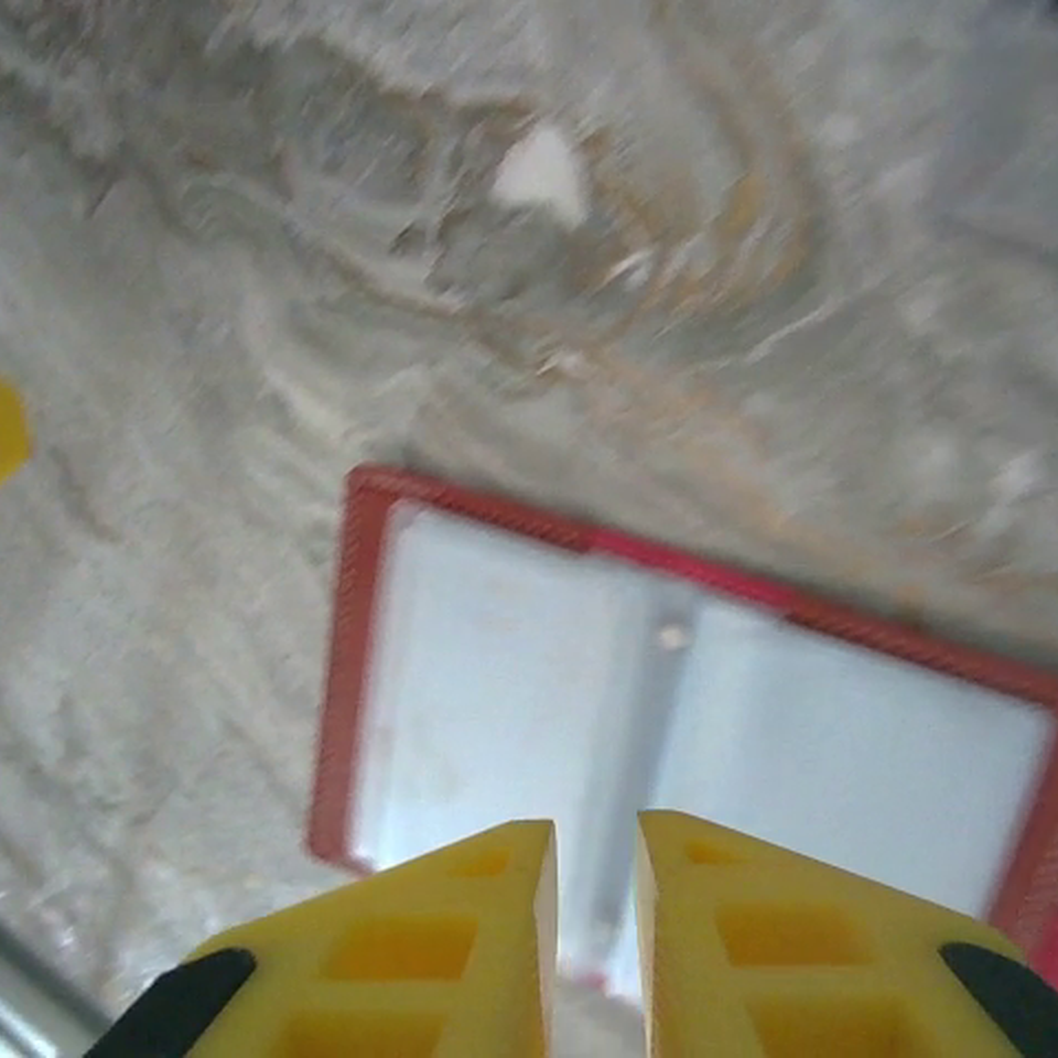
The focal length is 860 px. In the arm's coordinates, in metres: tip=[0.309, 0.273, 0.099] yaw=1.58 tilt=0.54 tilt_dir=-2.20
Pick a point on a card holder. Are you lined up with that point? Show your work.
Card holder: at (695, 706)
Going straight down, the gripper lands at: (768, 668)
Error right in the image ≈ -0.015 m
Error up in the image ≈ -0.009 m
Image right, in the arm's axes = (cos(yaw), sin(yaw)) = (cos(1.58), sin(1.58)) = (-0.009, 1.000)
Image up, in the arm's axes = (-sin(yaw), cos(yaw)) = (-1.000, -0.009)
Move = error right * image right + error up * image up = -0.015 * (-0.009, 1.000) + (-0.009) * (-1.000, -0.009) = (0.009, -0.015) m
Goal = tip + move = (0.309, 0.273) + (0.009, -0.015) = (0.318, 0.258) m
Distance to move = sqrt(0.009^2 + (-0.015)^2) = 0.017 m
Lined up (within 0.02 m)? 0.017 < 0.02, so yes
